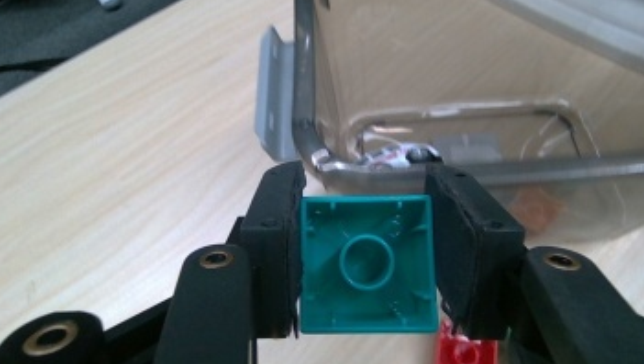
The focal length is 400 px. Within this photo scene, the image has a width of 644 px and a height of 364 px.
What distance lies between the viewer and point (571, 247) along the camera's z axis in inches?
10.44

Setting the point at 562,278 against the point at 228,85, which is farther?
the point at 228,85

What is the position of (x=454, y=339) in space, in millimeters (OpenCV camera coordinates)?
(76, 90, 226)

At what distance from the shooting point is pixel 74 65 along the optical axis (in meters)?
0.409

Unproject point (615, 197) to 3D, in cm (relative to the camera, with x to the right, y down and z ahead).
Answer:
(14.8, 0.8, 19.6)

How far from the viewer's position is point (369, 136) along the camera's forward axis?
1.075ft

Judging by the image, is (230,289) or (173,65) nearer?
(230,289)

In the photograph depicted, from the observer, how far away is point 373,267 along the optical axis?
9.4cm

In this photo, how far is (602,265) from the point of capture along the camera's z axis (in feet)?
0.848

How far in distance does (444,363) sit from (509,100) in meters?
0.223

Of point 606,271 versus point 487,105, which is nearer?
point 606,271

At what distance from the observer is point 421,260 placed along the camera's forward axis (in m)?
0.093

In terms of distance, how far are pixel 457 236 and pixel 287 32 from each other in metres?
0.368

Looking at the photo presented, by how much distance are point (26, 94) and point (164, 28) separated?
148 millimetres

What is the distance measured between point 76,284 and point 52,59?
1427 millimetres

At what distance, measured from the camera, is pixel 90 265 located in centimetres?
29.1

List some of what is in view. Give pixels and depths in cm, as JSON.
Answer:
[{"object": "teal block", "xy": [364, 265], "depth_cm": 9.4}]

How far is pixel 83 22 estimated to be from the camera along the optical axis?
1483mm
